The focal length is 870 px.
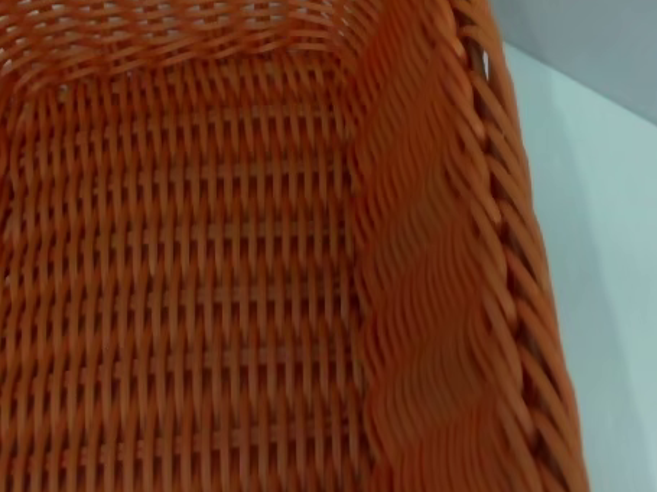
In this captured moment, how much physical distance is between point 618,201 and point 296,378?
0.428 feet

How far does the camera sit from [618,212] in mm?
311

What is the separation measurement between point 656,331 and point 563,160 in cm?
7.0

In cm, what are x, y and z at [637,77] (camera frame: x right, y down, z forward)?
(10.9, -6.0, 31.3)

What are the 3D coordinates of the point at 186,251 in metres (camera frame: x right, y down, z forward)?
(-0.049, 0.002, 0.300)

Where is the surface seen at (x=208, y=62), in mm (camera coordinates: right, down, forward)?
(-47, -72, 338)

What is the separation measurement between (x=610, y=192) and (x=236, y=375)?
0.147 m

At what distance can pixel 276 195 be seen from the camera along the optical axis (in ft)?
1.013

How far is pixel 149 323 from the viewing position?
292 millimetres

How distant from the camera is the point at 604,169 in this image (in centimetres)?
32.0

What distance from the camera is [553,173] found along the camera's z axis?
1.051 feet

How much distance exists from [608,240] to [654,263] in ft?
0.054

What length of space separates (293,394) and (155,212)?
3.30 inches

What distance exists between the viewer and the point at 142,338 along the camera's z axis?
0.288 metres

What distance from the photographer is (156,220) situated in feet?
1.007

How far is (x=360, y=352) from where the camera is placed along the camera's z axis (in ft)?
0.920

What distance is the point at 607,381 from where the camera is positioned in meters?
0.282
